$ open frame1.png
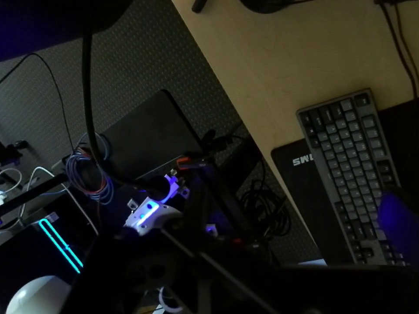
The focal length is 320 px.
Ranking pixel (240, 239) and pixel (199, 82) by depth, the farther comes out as pixel (199, 82).
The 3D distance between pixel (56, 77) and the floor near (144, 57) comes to 674 mm.
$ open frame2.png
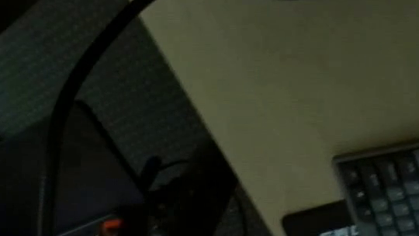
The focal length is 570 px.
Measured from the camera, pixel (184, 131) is 1551 mm away.
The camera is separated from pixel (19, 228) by 840 mm.
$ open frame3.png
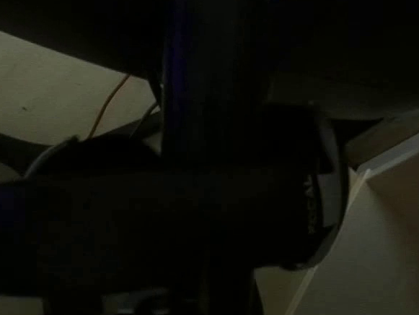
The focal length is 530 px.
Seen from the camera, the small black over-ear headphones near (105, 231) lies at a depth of 162 mm.
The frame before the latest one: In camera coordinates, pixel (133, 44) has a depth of 1494 mm.
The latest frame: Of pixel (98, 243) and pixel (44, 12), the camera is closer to pixel (98, 243).
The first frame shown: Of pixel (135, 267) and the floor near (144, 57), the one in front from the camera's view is pixel (135, 267).
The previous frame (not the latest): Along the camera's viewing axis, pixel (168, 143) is 1583 mm out.
